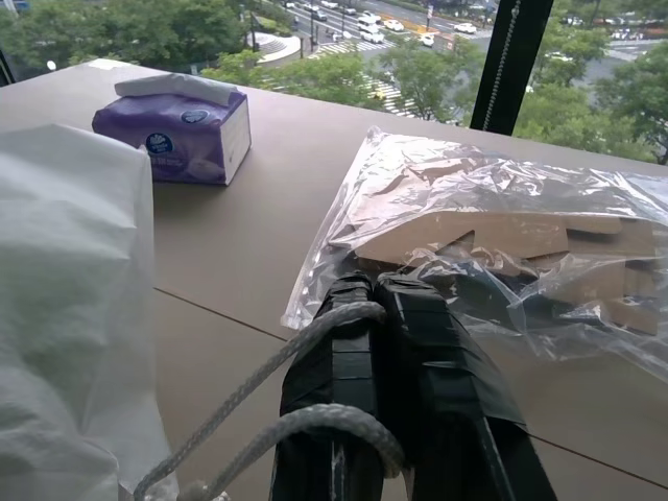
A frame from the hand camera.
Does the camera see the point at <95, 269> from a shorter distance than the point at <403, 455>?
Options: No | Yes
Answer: No
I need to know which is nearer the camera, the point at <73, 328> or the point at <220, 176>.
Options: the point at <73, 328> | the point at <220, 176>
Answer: the point at <73, 328>
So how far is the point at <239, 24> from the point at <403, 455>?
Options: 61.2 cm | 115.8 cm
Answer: 115.8 cm
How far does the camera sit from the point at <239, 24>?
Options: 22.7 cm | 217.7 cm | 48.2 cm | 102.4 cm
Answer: 102.4 cm
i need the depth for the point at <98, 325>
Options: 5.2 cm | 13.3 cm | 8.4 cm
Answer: 13.3 cm
